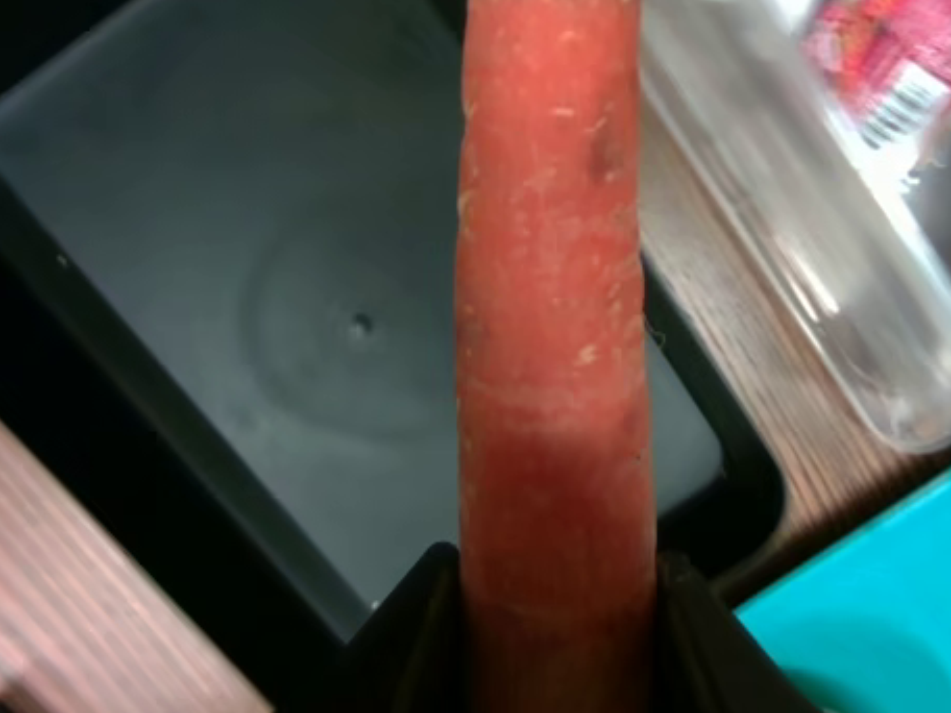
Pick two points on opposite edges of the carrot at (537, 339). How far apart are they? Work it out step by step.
True size ~ 2.2 cm
Edge pixels: (458, 342), (641, 337)
Apparent size = sqrt((641 - 458)**2 + (342 - 337)**2) = 183 px
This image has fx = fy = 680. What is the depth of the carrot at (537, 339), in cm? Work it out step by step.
Distance from the camera = focal length * true size / apparent size = 680 * 2.2 / 183 = 8.2 cm
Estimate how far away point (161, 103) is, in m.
0.219
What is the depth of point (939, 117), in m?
0.220
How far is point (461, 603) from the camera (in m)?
0.082
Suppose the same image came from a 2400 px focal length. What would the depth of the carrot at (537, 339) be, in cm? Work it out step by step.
Distance from the camera = focal length * true size / apparent size = 2400 * 2.2 / 183 = 28.9 cm
